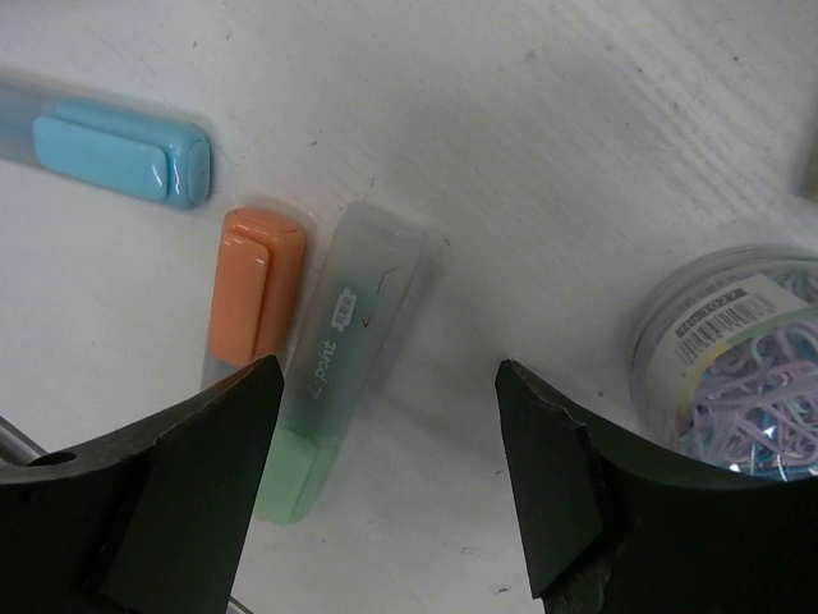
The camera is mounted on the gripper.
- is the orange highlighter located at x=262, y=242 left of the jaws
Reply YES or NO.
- YES.
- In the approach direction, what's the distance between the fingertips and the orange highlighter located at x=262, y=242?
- 1.9 cm.
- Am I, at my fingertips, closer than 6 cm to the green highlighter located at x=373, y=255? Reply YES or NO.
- YES.
